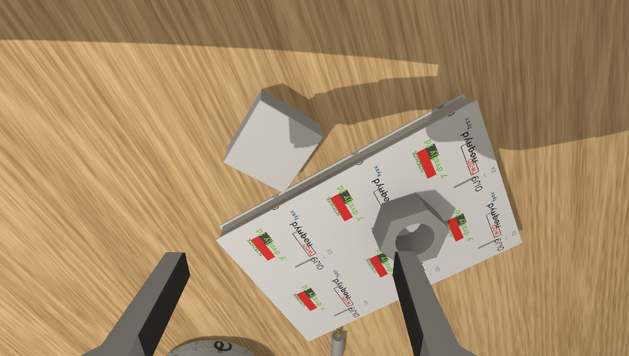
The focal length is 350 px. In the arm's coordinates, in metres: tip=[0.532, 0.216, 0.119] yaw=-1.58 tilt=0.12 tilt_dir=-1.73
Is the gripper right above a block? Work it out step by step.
Block: at (273, 142)
Where the gripper would land: (283, 153)
Gap right in the image ~ -0.005 m
Gap up in the image ~ 0.006 m
Image right, in the arm's axes = (cos(yaw), sin(yaw)) = (cos(-1.58), sin(-1.58)) = (-0.009, -1.000)
Image up, in the arm's axes = (-sin(yaw), cos(yaw)) = (1.000, -0.009)
Move = gap right * image right + gap up * image up = -0.005 * (-0.009, -1.000) + 0.006 * (1.000, -0.009) = (0.006, 0.005) m
Goal = tip + move = (0.532, 0.216) + (0.006, 0.005) = (0.538, 0.221) m
Distance to move = sqrt(0.006**2 + 0.005**2) = 0.008 m
Lined up (within 0.02 m)? 0.008 < 0.02, so yes
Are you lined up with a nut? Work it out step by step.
Nut: at (404, 216)
Where the gripper would land: (283, 153)
Gap right in the image ~ 0.068 m
Gap up in the image ~ -0.039 m
Image right, in the arm's axes = (cos(yaw), sin(yaw)) = (cos(-1.58), sin(-1.58)) = (-0.009, -1.000)
Image up, in the arm's axes = (-sin(yaw), cos(yaw)) = (1.000, -0.009)
Move = gap right * image right + gap up * image up = 0.068 * (-0.009, -1.000) + (-0.039) * (1.000, -0.009) = (-0.040, -0.068) m
Goal = tip + move = (0.532, 0.216) + (-0.040, -0.068) = (0.492, 0.148) m
Distance to move = sqrt((-0.040)**2 + (-0.068)**2) = 0.079 m
Lined up (within 0.02 m)? 0.079 >= 0.02, so no
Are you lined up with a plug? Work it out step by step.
Plug: at (337, 343)
Where the gripper would land: (283, 153)
Gap right in the image ~ 0.035 m
Gap up in the image ~ -0.181 m
Image right, in the arm's axes = (cos(yaw), sin(yaw)) = (cos(-1.58), sin(-1.58)) = (-0.009, -1.000)
Image up, in the arm's axes = (-sin(yaw), cos(yaw)) = (1.000, -0.009)
Move = gap right * image right + gap up * image up = 0.035 * (-0.009, -1.000) + (-0.181) * (1.000, -0.009) = (-0.181, -0.033) m
Goal = tip + move = (0.532, 0.216) + (-0.181, -0.033) = (0.351, 0.183) m
Distance to move = sqrt((-0.181)**2 + (-0.033)**2) = 0.184 m
Lined up (within 0.02 m)? 0.184 >= 0.02, so no
